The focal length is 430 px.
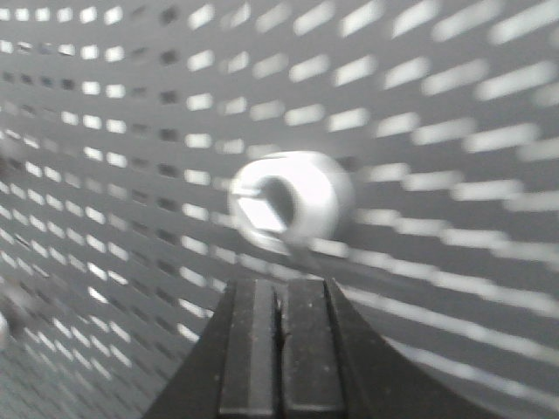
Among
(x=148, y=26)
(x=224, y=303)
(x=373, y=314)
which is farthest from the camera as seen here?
(x=148, y=26)

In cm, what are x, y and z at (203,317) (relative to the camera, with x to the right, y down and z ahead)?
(-3.3, 5.6, 19.8)

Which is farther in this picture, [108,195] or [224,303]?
[108,195]

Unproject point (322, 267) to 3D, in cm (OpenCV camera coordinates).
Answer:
(1.7, 2.8, 16.5)

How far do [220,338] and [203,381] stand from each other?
0.014 meters

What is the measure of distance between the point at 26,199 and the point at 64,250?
3.8cm

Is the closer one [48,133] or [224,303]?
[224,303]

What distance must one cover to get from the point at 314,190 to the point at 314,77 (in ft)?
0.150

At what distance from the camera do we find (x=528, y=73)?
4.93 inches

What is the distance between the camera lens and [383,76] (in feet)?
0.479

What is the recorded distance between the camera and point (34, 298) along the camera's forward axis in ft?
0.868

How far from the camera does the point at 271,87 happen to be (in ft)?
0.550

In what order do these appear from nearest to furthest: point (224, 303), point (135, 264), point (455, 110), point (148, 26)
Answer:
point (224, 303), point (455, 110), point (148, 26), point (135, 264)

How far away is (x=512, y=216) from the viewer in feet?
0.447

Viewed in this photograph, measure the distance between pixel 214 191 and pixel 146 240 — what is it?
0.045 m

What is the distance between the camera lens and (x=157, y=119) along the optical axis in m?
0.198

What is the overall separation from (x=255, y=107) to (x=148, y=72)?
2.25 inches

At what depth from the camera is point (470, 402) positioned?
0.064 meters

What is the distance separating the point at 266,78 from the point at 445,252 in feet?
0.300

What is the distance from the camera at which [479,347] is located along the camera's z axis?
0.150 metres

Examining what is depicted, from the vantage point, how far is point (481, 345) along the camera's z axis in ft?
0.491

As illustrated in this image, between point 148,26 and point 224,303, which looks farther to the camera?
point 148,26

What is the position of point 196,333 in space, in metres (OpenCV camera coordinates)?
(-0.037, 0.064, 0.201)
